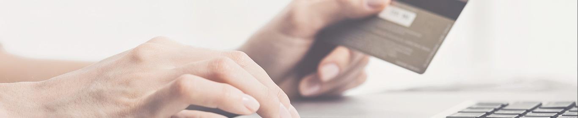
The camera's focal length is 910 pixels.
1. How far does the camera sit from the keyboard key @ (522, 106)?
roughly 14.5 inches
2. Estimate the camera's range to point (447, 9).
roughly 15.6 inches
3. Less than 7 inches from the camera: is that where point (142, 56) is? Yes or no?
no
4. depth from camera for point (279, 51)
roughly 19.1 inches
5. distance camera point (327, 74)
roughly 18.8 inches
